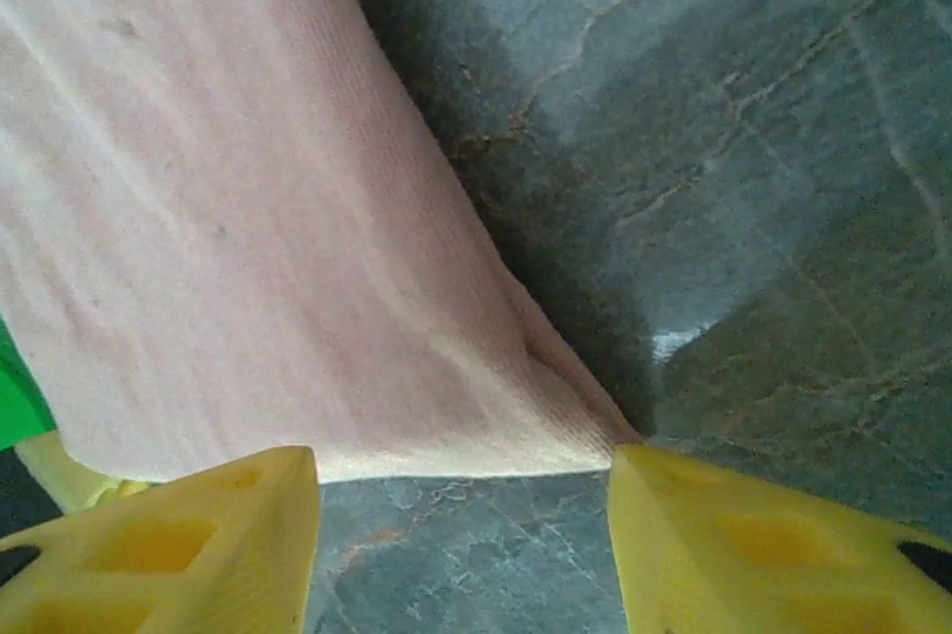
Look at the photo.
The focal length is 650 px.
**Question:** In a left-to-right scan of the image, is the pink cloth seen at 209,212 met before or after the midpoint?
**Answer:** before

**Question:** Does a rightward nudge carry the pink cloth seen at 209,212 toward the centre or away from the centre of the image?
**Answer:** toward the centre

